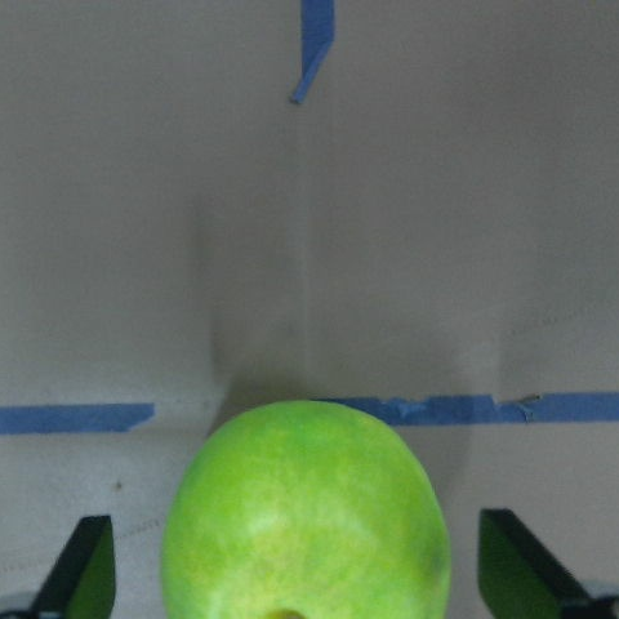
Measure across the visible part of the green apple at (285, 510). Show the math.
True size ≈ 7.0 cm
Edge pixels: (170, 510), (440, 510)
Size in pixels = 440 - 170 = 270 px
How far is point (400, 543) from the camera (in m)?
0.136
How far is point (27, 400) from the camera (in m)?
0.202
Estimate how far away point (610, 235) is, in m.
0.183
